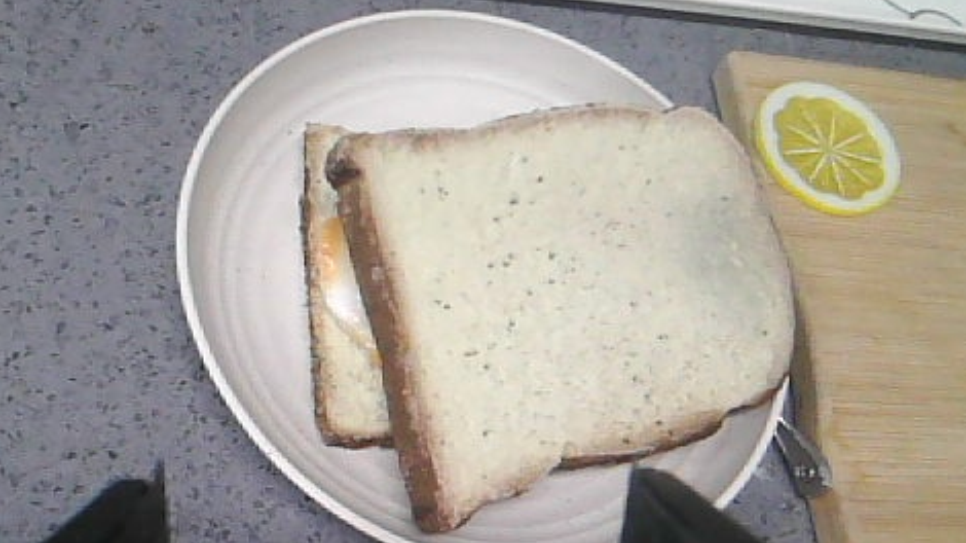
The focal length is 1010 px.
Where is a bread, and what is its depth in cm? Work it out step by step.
Pixel: (576, 297)
Endpoints: (532, 116), (617, 460)
Size in pixels = sqrt((617 - 532)**2 + (460 - 116)**2) = 354 px
Physical size ~ 10.5 cm
Distance = focal length * physical size / size in pixels = 1010 * 10.5 / 354 = 30.0 cm
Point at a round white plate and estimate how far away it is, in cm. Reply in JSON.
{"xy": [245, 247], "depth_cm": 32.2}
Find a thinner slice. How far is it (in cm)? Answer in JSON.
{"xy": [342, 373], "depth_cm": 29.8}
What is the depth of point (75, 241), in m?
0.315
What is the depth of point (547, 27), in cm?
40.8
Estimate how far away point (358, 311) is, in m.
0.301
